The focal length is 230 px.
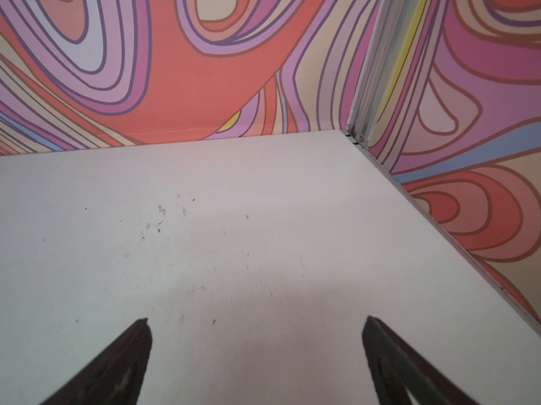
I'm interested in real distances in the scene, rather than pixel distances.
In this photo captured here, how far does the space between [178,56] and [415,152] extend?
0.390m

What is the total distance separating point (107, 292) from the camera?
187 millimetres

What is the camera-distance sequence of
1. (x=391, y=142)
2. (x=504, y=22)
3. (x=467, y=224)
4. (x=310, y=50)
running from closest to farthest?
1. (x=504, y=22)
2. (x=467, y=224)
3. (x=310, y=50)
4. (x=391, y=142)

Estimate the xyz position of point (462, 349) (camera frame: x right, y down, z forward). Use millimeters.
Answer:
(142, 102, 180)

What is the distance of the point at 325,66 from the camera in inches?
15.60

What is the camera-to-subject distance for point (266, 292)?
0.653ft

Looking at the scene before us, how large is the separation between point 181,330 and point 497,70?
15.23 inches

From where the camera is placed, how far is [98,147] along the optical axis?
38.2cm

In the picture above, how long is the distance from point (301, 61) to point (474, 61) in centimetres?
22.1

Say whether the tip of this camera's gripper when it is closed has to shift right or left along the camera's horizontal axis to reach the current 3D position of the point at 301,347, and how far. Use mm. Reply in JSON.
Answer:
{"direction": "right", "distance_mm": 30}

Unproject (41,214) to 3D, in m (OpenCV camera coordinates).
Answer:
(-0.265, 0.013, 0.244)

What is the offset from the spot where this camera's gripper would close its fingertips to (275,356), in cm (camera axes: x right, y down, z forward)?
(1.1, 5.4, 7.1)

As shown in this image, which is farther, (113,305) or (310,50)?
(310,50)

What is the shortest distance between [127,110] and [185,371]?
1.230 ft

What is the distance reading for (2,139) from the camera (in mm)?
339

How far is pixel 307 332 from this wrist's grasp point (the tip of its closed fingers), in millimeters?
102

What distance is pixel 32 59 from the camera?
29.7cm

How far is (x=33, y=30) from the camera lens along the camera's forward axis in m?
0.281

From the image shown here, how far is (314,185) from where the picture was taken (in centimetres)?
31.1

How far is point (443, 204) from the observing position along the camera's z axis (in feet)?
1.093

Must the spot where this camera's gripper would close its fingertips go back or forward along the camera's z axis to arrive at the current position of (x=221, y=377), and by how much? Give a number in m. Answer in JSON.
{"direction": "forward", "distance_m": 0.059}

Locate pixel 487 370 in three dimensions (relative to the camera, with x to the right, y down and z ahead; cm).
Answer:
(15.1, 11.0, 17.1)

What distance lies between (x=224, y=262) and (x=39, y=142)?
0.402 m

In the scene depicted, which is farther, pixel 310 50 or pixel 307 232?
pixel 310 50

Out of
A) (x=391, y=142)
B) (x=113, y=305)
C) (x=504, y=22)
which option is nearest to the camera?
(x=113, y=305)

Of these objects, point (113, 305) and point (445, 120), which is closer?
point (113, 305)

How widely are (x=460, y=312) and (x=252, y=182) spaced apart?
240 millimetres
